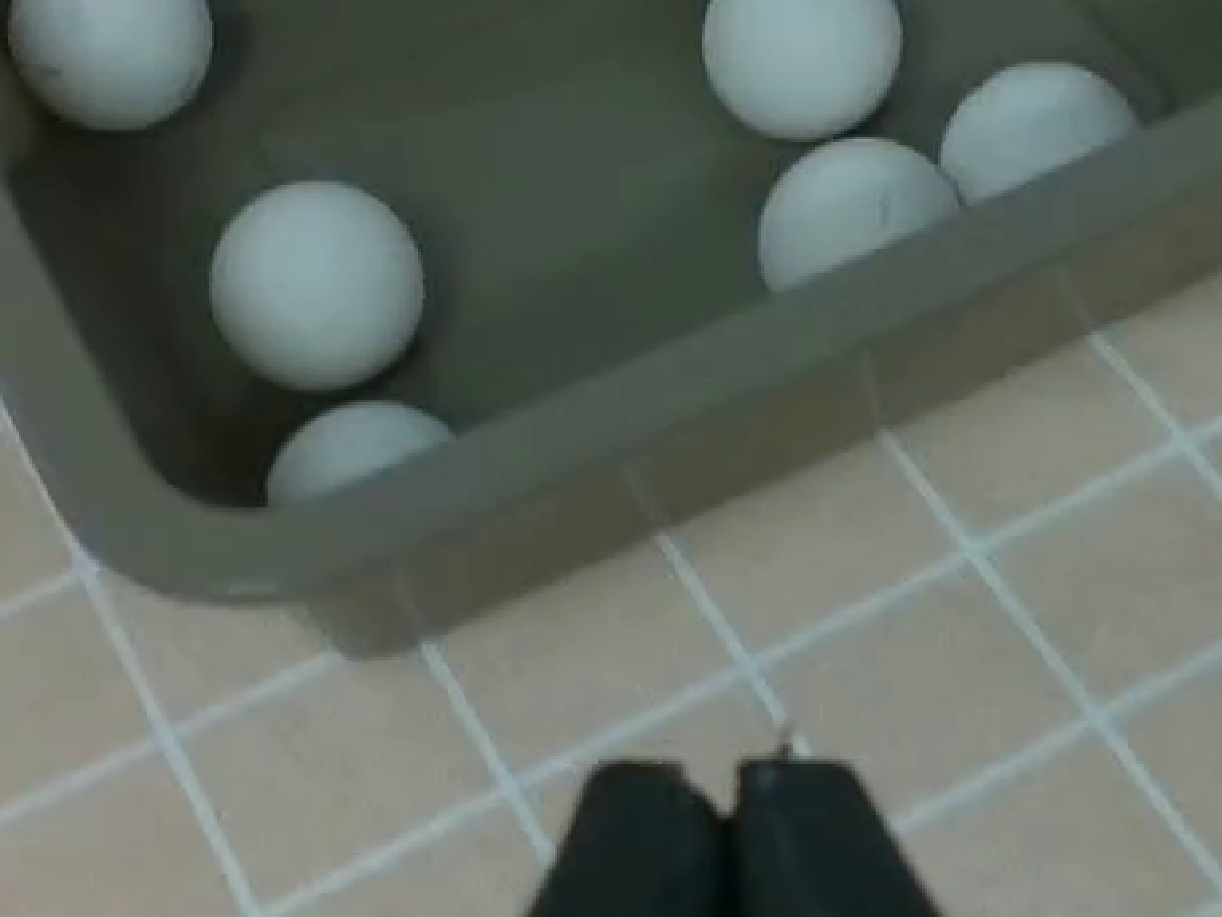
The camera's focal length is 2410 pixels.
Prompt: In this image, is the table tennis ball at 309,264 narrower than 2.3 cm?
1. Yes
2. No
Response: 2

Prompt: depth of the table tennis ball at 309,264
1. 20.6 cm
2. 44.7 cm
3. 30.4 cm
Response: 2

